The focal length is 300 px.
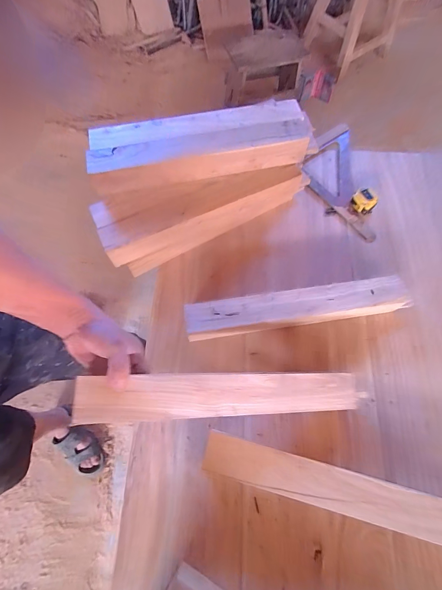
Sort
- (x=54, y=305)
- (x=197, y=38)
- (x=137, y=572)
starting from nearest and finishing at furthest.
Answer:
(x=54, y=305)
(x=137, y=572)
(x=197, y=38)

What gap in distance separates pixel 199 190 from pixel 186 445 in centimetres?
49.2

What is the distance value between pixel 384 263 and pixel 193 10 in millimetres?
2401

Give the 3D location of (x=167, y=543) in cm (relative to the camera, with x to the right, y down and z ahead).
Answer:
(-8.5, 39.8, 47.4)

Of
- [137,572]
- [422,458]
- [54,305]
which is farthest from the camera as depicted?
[422,458]

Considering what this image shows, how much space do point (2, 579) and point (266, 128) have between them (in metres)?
1.481

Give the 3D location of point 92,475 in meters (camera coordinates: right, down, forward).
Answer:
(-0.445, 0.628, 1.026)

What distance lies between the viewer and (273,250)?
2.287 feet

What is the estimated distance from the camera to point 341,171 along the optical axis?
77.7 centimetres

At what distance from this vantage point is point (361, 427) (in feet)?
1.796

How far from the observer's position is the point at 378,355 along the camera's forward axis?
0.593 meters

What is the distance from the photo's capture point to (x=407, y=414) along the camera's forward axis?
0.547 metres

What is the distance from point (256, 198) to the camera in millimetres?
628

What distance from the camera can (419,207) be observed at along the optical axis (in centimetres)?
71.4

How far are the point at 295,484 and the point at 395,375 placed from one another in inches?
11.45

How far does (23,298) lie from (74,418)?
159 mm

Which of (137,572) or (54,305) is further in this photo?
(137,572)

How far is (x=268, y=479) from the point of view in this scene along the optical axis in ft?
1.494

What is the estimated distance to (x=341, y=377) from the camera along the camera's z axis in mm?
503

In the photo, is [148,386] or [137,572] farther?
[137,572]

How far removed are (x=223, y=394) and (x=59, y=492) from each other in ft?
3.161

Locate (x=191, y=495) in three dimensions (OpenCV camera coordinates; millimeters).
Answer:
(-50, 342, 504)

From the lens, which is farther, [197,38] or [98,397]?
[197,38]
